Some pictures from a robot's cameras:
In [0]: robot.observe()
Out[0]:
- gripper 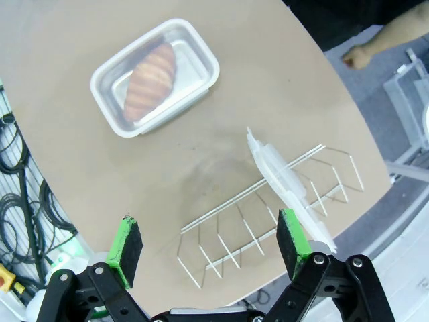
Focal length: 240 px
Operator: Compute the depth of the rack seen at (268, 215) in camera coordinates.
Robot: 43.1 centimetres.
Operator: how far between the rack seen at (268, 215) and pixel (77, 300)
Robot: 38.4 centimetres.
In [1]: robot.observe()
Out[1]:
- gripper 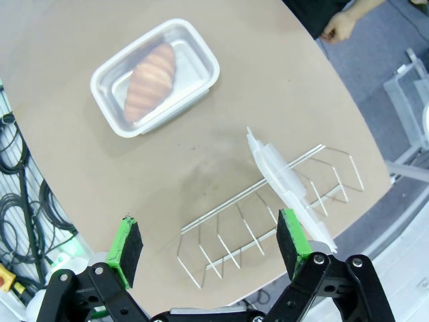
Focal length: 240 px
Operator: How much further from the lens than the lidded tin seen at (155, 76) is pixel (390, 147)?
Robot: 94.3 centimetres.
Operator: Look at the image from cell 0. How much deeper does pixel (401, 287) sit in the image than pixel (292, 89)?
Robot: 55.0 centimetres.
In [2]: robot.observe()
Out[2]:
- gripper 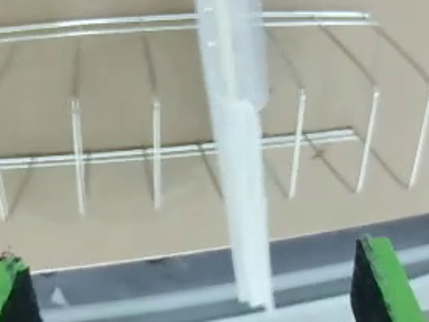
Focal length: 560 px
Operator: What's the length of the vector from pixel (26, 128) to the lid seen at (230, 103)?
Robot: 21.7 centimetres.
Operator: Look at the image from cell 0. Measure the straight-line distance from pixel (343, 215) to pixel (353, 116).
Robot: 19.6 centimetres.
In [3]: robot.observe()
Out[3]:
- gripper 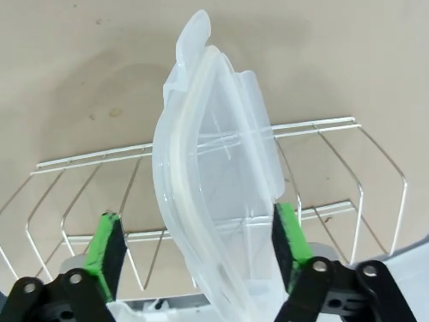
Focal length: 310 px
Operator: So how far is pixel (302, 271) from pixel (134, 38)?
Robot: 21.1 centimetres.
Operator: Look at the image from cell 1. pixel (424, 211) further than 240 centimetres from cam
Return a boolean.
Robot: False
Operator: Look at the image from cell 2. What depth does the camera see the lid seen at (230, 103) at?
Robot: 18.4 centimetres.
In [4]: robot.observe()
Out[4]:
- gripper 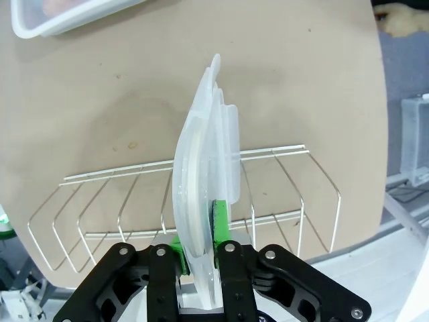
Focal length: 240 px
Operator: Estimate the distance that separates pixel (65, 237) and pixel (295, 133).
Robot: 35.5 centimetres.
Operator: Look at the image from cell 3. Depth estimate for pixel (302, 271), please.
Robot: 9.6 centimetres.
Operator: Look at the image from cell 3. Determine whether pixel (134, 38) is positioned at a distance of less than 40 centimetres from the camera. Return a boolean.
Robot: True
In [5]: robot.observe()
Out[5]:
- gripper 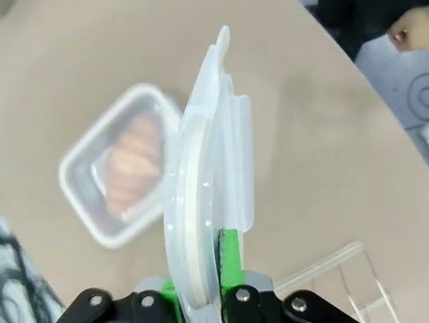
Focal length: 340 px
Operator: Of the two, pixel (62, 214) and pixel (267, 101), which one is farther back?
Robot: Pixel (62, 214).
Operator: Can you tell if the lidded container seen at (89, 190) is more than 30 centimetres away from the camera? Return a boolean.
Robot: True
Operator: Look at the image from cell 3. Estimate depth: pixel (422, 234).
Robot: 31.8 centimetres.
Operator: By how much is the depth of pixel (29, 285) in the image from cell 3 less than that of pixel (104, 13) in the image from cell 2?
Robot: 24.5 centimetres.
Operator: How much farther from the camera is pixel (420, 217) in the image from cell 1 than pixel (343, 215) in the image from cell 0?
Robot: 83.3 centimetres.
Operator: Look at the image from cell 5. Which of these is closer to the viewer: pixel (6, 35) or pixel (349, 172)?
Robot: Pixel (349, 172).
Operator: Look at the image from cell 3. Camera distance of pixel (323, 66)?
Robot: 24.0 centimetres.
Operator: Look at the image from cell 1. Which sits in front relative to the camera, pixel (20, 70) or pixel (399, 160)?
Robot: Pixel (20, 70).
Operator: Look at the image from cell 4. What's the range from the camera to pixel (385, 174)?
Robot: 28.3 centimetres.
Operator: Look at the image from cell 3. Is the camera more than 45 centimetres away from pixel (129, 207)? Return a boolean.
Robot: False
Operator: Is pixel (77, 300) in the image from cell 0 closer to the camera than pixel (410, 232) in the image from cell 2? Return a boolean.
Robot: True
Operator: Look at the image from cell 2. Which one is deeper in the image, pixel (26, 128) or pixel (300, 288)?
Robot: Pixel (300, 288).
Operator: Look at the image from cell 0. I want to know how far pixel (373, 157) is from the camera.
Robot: 42.2 centimetres.
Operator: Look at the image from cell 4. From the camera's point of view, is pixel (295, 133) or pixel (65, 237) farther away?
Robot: Pixel (65, 237).
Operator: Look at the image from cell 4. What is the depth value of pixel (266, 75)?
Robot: 23.8 centimetres.
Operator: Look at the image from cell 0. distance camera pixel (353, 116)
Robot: 41.4 centimetres.
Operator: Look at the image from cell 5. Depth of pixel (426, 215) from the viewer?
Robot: 36.8 centimetres.
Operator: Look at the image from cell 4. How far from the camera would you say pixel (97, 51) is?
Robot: 22.3 centimetres.
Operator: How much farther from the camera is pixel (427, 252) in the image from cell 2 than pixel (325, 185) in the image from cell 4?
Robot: 146.2 centimetres.
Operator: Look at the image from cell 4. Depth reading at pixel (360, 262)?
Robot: 129.1 centimetres.
